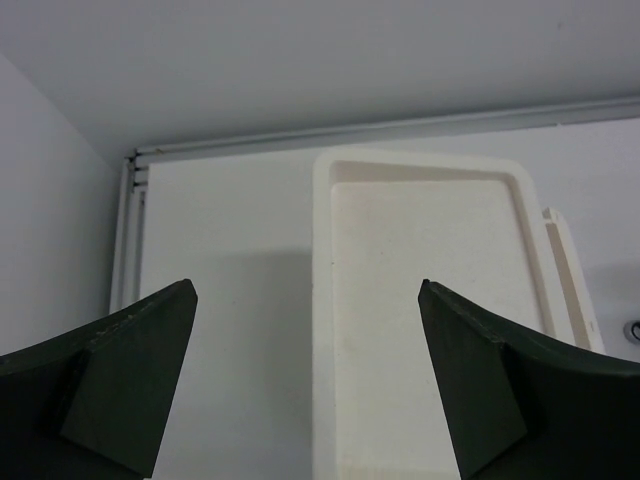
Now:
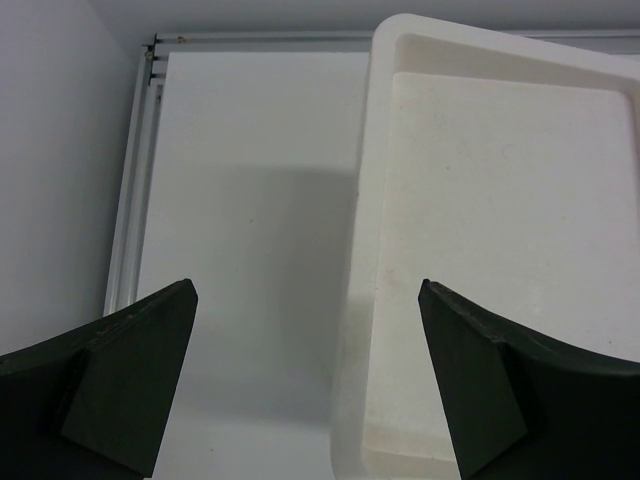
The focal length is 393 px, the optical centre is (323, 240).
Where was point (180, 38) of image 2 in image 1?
[158, 150]
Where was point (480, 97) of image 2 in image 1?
[399, 196]
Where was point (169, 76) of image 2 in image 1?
[151, 183]
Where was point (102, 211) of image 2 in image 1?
[95, 308]
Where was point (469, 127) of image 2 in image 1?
[394, 220]
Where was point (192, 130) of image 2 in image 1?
[174, 228]
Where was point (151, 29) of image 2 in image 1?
[130, 144]
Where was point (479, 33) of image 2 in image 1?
[390, 153]
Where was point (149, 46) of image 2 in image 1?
[130, 158]
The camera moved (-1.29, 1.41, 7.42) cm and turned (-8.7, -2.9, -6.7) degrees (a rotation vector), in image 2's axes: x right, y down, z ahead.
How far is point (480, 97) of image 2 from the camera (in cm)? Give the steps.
Same point in image 1: (399, 196)
Lens distortion: small
Corrected for the turn = (399, 196) rotated by (8.7, 2.9, 6.7) degrees = (431, 144)
Shift in x = 431 - 480 = -49 px
Pixels from centre = 431 - 323 = 108 px
Depth = (focal length * move right - pixels from centre * move ahead) / shift = (393 * (-1.29) - 108 * 7.42) / (-49) = (-506.97 - 801.36) / (-49) = -1308.33 / (-49) = 26.7 cm
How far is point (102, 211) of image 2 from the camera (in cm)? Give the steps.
Same point in image 1: (95, 308)
Lens distortion: small
Corrected for the turn = (95, 308) rotated by (8.7, 2.9, 6.7) degrees = (120, 222)
Shift in x = 120 - 102 = 18 px
Pixels from centre = 120 - 323 = -203 px
Depth = (focal length * move right - pixels from centre * move ahead) / shift = (393 * (-1.29) - (-203) * 7.42) / 18 = (-506.97 - (-1506.26)) / 18 = 999.29 / 18 = 55.5 cm
